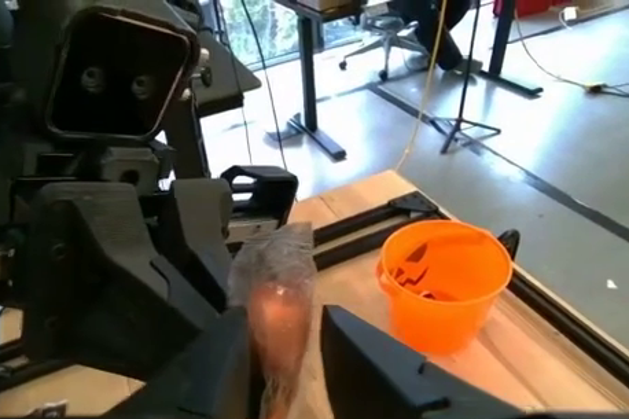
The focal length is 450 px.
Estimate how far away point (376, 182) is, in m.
0.865
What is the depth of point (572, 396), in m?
0.502
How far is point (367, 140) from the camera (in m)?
2.674
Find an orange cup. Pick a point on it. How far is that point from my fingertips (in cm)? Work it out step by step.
Where the fingertips would meet: at (293, 322), depth ≈ 10.9 cm
Orange cup: at (442, 269), depth ≈ 61.6 cm
Forward = object depth - fingertip depth = 61.6 - 10.9 = 50.7 cm
Right of the fingertips ≈ 25.6 cm
Down from the fingertips ≈ 1.4 cm
Straight-line distance = sqrt(forward^2 + right^2 + down^2) = sqrt(50.7^2 + 25.6^2 + 1.4^2) = 56.8 cm
